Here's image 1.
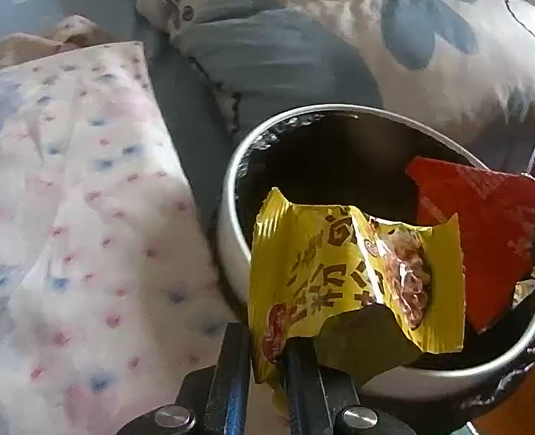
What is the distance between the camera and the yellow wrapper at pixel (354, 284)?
About 9.7 centimeters
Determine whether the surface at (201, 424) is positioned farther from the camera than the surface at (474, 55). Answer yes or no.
No
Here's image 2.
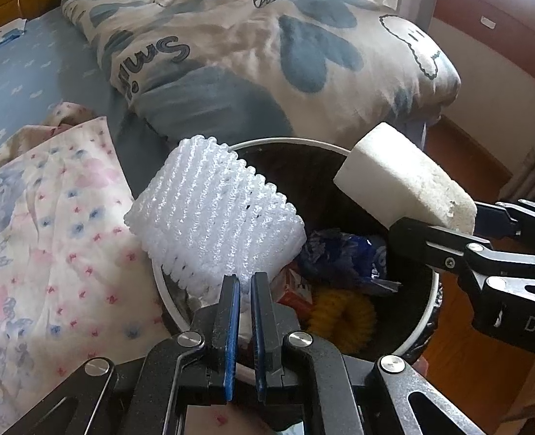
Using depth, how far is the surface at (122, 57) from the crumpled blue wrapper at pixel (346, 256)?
About 36.8 centimeters
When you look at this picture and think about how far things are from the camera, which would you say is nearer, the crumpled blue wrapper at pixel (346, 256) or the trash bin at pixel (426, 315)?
The trash bin
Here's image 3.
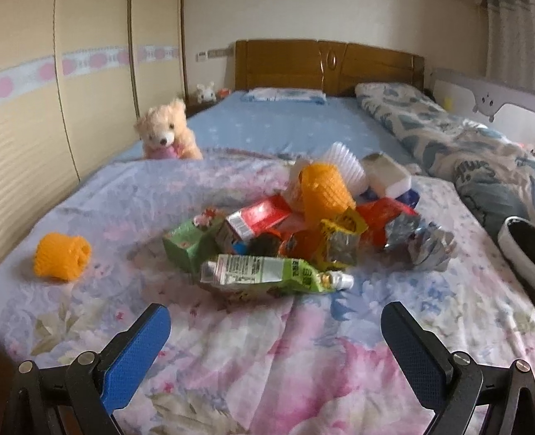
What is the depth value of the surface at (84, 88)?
About 115.6 centimeters
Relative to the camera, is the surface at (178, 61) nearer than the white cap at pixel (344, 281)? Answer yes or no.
No
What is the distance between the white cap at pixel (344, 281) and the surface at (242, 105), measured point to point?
About 171.3 centimeters
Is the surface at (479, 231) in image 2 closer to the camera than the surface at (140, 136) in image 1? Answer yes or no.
Yes
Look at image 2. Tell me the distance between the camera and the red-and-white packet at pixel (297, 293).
About 25.4 centimeters
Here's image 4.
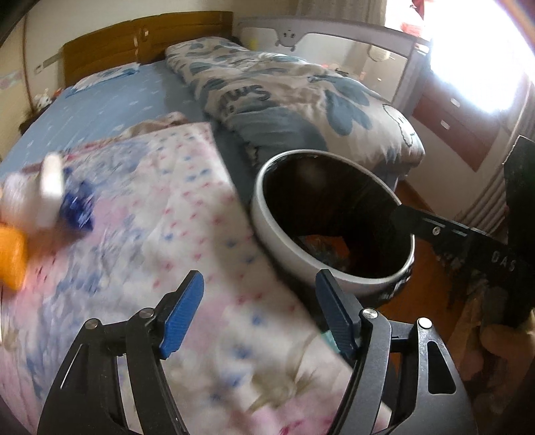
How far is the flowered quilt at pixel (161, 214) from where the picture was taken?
About 20.0 centimeters
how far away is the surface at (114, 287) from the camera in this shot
About 14.3 centimeters
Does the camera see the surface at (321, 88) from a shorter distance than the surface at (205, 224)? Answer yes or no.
No
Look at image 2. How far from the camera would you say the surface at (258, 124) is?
About 30.7 centimeters
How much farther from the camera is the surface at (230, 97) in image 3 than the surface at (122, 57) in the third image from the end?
171.4 centimeters
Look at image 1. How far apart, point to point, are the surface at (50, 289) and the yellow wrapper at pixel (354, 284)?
About 16.4 centimeters
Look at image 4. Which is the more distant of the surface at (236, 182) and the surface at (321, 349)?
The surface at (236, 182)
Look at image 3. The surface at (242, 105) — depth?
About 170.0 centimeters
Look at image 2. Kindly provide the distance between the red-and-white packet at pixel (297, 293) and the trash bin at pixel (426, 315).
About 11.7 centimeters
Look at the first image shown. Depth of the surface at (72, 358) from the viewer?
About 17.6 centimeters
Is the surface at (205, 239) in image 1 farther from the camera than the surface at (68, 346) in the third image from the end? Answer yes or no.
Yes
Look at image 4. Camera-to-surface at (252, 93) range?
About 36.5 centimeters
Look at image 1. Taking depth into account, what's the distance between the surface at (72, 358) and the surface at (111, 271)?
About 5.1 centimeters
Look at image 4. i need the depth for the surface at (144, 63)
About 133.0 centimeters
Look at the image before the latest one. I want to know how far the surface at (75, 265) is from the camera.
About 24.9 centimeters
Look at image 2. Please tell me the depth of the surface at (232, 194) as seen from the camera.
About 13.1 centimeters
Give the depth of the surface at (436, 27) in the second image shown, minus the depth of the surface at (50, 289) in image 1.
89.7 centimeters
